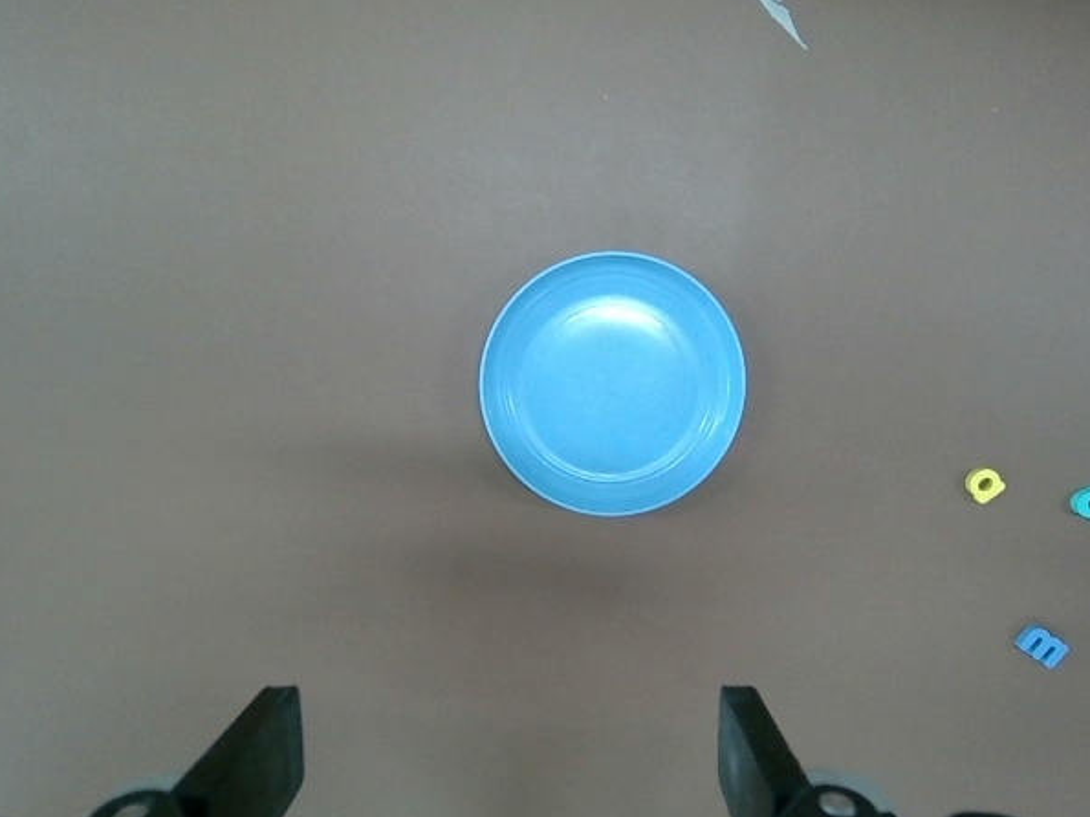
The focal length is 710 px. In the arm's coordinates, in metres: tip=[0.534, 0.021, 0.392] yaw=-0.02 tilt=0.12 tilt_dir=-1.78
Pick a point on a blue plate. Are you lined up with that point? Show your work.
Blue plate: at (614, 369)
Spot straight below the gripper: (554, 412)
Error right in the image ≈ 0.046 m
Error up in the image ≈ 0.032 m
Image right, in the arm's axes = (cos(yaw), sin(yaw)) = (cos(-0.02), sin(-0.02)) = (1.000, -0.020)
Image up, in the arm's axes = (-sin(yaw), cos(yaw)) = (0.020, 1.000)
Move = error right * image right + error up * image up = 0.046 * (1.000, -0.020) + 0.032 * (0.020, 1.000) = (0.047, 0.031) m
Goal = tip + move = (0.534, 0.021) + (0.047, 0.031) = (0.581, 0.052) m
Length of the move = sqrt(0.047^2 + 0.031^2) = 0.056 m
Lined up (within 0.02 m)? 0.056 >= 0.02, so no
